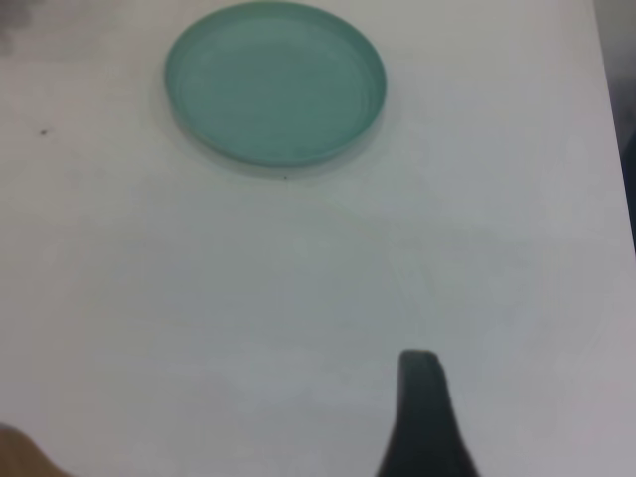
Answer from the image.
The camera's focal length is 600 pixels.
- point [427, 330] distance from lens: 46 centimetres.
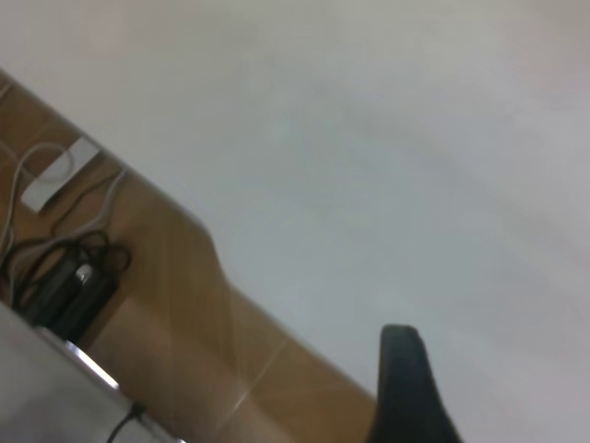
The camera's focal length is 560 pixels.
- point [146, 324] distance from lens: 140 centimetres.
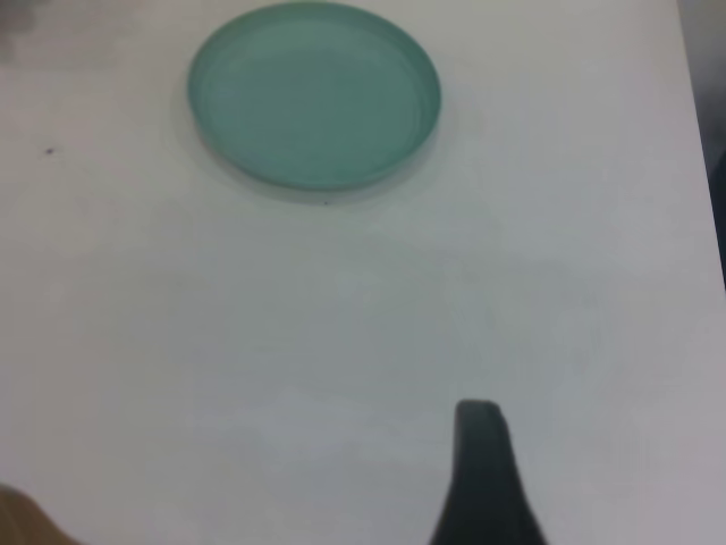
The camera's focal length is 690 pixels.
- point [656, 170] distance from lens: 57 centimetres.
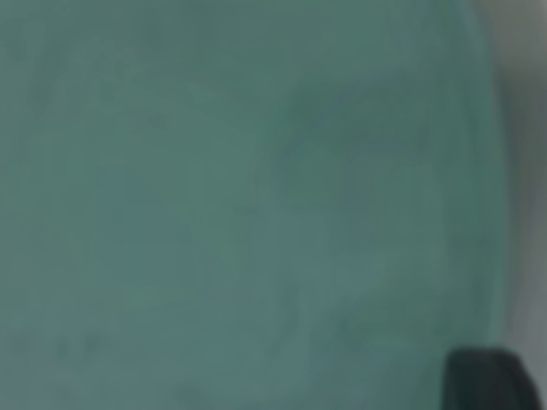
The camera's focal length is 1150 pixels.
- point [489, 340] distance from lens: 21 centimetres.
